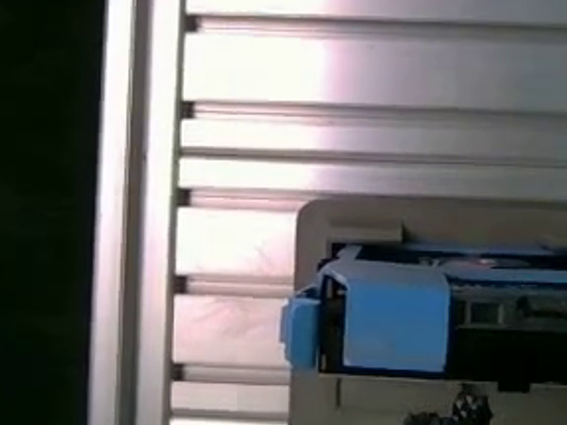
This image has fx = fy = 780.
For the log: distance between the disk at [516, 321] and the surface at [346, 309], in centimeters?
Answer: 4.3cm.
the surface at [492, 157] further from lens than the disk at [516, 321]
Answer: Yes.
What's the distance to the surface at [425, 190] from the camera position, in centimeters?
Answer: 34.8cm.
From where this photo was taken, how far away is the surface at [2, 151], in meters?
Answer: 1.232m.
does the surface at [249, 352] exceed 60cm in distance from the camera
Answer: No.
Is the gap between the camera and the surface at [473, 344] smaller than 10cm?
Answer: No.
